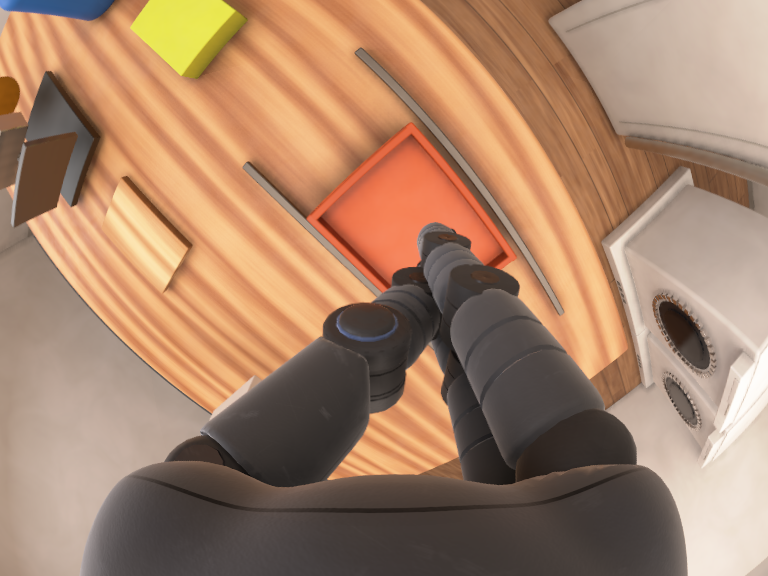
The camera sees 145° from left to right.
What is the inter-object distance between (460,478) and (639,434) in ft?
5.04

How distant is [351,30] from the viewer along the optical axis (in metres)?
0.23

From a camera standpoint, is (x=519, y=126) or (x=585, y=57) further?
(x=585, y=57)

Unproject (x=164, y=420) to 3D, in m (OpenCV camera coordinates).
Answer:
(-1.431, 0.864, 1.486)

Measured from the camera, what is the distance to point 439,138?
279 mm

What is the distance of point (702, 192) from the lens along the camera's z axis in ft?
2.76

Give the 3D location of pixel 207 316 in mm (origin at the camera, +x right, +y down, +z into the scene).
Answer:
(-260, 42, 394)

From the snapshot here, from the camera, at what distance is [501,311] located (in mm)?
73

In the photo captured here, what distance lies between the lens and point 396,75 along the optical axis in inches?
10.15

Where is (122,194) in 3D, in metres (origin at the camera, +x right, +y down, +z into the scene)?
(-0.352, -0.126, 0.288)

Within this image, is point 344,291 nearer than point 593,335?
Yes

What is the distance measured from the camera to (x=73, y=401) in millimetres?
1003

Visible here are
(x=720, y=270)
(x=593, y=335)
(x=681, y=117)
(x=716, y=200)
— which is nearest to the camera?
(x=593, y=335)

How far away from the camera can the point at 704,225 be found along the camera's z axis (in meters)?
0.78

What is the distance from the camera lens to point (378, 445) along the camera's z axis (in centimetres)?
53.6

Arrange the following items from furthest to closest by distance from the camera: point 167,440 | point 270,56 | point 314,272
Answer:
point 167,440
point 314,272
point 270,56

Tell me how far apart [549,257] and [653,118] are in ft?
3.32

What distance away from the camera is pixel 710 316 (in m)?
0.63

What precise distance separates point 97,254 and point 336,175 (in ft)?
1.41

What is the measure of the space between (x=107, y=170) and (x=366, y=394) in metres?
0.48

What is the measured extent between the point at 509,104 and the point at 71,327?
2.41 metres

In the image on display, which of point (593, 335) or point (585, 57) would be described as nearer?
point (593, 335)

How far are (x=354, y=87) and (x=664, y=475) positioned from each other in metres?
2.59
